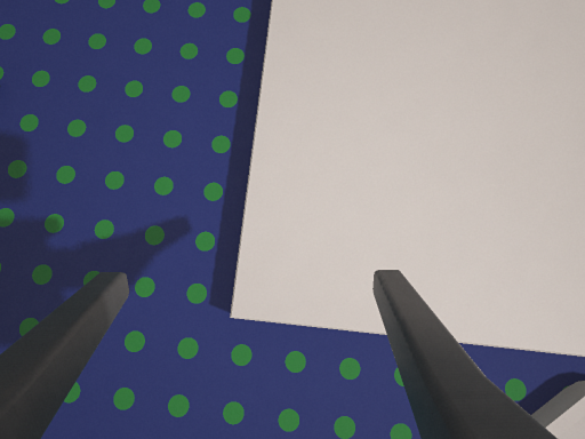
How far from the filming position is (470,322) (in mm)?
188

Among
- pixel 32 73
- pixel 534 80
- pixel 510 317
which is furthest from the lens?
pixel 32 73

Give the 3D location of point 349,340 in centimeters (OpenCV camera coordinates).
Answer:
(3.0, 6.3, 20.7)

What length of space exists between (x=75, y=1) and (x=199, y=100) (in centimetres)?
10.4

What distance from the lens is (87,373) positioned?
204 mm

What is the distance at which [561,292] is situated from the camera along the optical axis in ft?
0.624

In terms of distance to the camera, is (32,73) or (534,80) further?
(32,73)

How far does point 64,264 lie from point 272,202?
120mm

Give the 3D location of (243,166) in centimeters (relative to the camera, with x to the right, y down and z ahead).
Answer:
(-2.8, -3.0, 22.5)

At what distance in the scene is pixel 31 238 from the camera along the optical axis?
0.218m

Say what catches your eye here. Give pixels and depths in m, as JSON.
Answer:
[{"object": "box", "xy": [421, 168], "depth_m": 0.202}]

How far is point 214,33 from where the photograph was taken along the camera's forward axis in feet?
0.790

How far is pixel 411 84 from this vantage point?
0.211 meters

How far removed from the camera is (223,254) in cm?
21.5

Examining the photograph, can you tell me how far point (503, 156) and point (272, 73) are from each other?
12.8cm

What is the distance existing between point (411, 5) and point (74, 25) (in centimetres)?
20.2

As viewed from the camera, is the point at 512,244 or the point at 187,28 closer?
the point at 512,244

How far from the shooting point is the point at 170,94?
0.233 m
